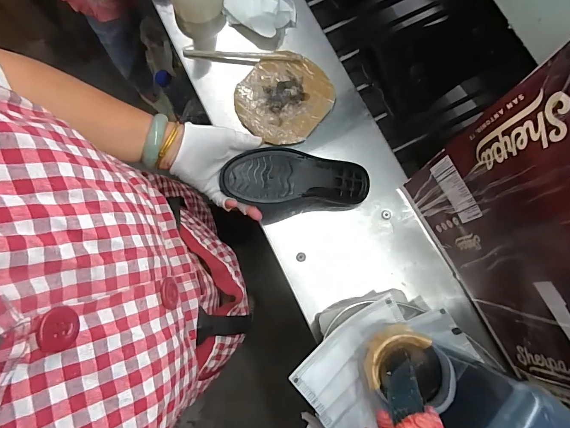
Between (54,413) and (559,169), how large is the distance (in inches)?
15.35

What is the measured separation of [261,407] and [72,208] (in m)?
1.286

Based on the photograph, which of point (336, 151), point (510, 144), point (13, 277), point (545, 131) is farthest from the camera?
point (336, 151)

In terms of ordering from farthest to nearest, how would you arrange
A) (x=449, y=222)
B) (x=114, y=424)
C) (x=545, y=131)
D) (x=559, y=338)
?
(x=449, y=222) → (x=559, y=338) → (x=545, y=131) → (x=114, y=424)

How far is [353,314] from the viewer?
18.11 inches

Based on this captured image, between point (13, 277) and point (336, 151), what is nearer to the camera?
point (13, 277)

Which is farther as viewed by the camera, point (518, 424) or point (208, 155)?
point (208, 155)

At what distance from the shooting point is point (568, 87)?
25.4 cm

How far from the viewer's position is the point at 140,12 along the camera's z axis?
97.4cm

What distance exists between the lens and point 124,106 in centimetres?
39.6

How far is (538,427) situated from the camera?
0.969 ft

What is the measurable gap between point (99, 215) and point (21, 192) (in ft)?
0.137

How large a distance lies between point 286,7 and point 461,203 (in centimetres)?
42.7

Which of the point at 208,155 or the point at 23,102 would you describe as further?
the point at 208,155

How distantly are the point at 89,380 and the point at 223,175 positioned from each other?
29.1 centimetres

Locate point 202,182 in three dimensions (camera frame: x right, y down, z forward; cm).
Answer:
(-10.7, -4.1, 43.7)

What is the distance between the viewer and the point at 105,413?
193 millimetres

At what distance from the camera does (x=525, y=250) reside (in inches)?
13.62

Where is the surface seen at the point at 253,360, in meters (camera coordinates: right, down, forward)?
(-0.125, 0.576, 1.333)

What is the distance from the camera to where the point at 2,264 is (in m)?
0.164

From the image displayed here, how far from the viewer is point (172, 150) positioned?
41.0 centimetres

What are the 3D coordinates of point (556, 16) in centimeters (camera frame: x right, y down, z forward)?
(20.7, -15.1, 26.1)

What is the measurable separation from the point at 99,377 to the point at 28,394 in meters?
0.034
